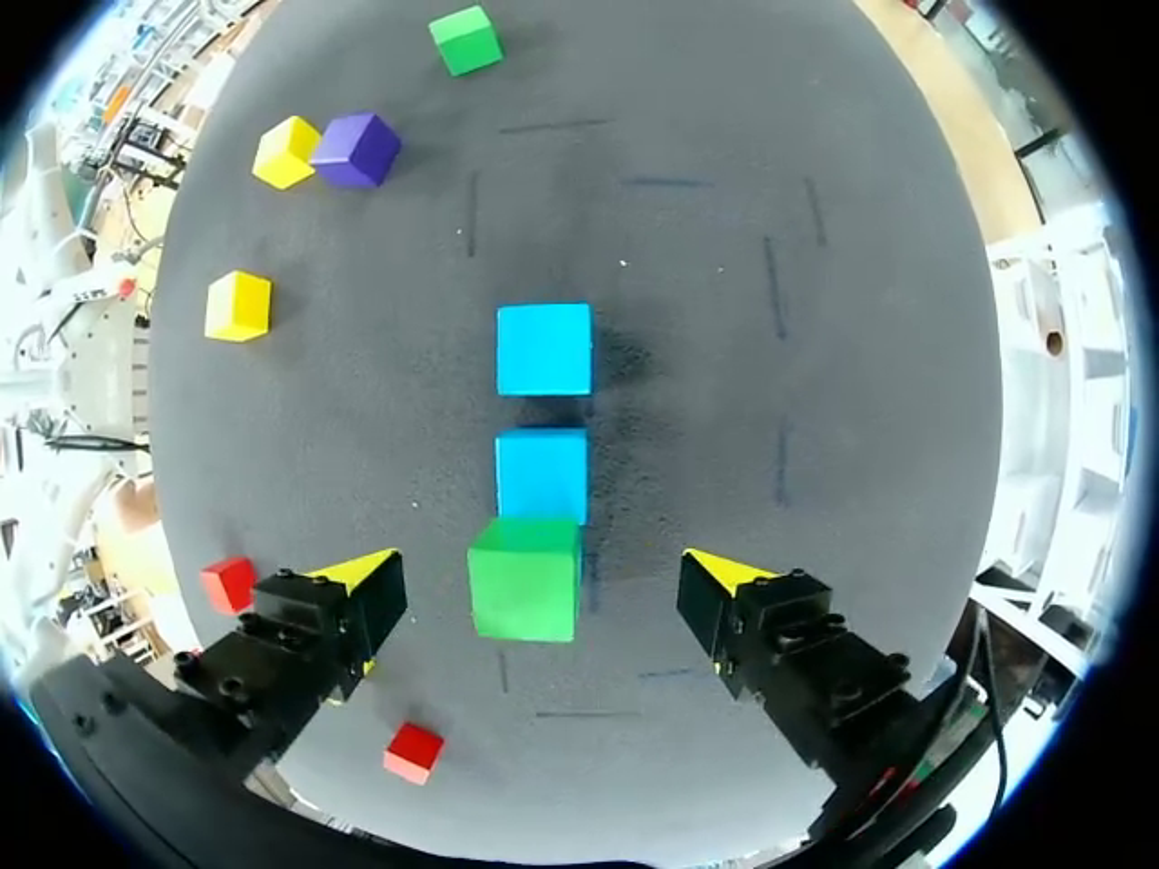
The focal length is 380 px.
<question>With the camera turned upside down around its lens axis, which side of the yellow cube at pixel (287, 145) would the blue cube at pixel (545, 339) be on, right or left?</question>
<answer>Left.</answer>
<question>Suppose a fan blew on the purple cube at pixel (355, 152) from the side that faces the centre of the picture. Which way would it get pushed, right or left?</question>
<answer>Left.</answer>
